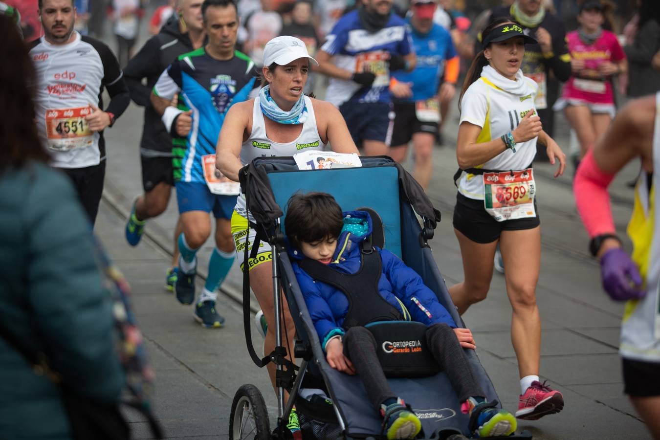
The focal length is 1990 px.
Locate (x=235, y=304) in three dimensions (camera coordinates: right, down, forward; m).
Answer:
(-0.74, 0.67, 15.75)

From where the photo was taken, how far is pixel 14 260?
471 cm

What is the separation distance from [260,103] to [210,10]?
142 inches

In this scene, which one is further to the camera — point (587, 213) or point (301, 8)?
point (301, 8)

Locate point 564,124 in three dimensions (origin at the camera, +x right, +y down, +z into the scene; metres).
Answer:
(4.23, -1.73, 35.94)

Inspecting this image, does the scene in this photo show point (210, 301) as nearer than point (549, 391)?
No

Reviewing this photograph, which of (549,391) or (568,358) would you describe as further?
(568,358)

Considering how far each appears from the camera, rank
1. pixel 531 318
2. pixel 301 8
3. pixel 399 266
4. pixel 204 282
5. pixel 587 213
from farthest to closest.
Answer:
1. pixel 301 8
2. pixel 204 282
3. pixel 531 318
4. pixel 399 266
5. pixel 587 213

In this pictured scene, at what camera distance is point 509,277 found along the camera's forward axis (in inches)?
428

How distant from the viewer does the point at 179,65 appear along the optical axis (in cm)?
1407

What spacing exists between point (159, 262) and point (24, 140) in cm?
1332

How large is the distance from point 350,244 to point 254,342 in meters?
5.27

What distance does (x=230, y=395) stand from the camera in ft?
37.9

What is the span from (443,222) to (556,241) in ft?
5.95

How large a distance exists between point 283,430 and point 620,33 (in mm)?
32435

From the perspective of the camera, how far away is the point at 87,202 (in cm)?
1337

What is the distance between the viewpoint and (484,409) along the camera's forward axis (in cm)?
753

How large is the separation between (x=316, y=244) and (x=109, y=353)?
3.91 meters

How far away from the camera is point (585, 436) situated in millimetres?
10391

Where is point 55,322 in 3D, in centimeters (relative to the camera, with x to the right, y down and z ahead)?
(-65, 24, 467)

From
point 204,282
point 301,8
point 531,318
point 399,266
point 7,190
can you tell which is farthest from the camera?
point 301,8

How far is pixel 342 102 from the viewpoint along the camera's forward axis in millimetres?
19125

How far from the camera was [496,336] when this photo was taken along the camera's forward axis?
14.1 metres
